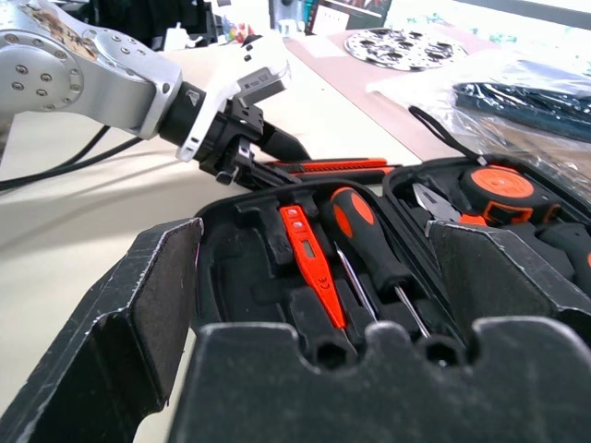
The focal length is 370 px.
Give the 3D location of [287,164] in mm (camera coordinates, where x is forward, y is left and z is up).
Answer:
(328, 3, 49)

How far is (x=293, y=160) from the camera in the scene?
1.101ft

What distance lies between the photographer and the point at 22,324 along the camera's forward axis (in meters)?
0.225

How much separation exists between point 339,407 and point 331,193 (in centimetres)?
25.5

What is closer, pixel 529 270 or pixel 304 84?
pixel 529 270

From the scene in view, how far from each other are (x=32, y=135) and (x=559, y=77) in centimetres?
59.0

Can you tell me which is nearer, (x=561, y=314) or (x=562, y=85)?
(x=561, y=314)

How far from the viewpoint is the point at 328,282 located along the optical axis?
0.733 ft

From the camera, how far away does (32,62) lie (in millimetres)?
211

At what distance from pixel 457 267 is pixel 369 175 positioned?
0.815 ft

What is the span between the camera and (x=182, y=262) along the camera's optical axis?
8.4cm

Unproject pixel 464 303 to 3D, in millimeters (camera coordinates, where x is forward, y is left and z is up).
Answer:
(85, -40, -19)

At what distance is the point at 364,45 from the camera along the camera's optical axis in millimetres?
627

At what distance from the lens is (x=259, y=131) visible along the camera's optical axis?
0.288 meters

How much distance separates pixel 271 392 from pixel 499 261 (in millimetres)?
52

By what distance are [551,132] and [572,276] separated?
207 mm

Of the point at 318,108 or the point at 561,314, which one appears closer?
the point at 561,314

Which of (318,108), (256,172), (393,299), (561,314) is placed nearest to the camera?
(561,314)

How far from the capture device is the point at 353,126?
41.6cm

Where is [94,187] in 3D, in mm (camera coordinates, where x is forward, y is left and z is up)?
(329, 177, 28)

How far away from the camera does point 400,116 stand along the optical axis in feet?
1.419

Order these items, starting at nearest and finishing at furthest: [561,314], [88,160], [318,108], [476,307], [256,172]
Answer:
[561,314] → [476,307] → [256,172] → [88,160] → [318,108]

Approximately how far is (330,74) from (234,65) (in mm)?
320
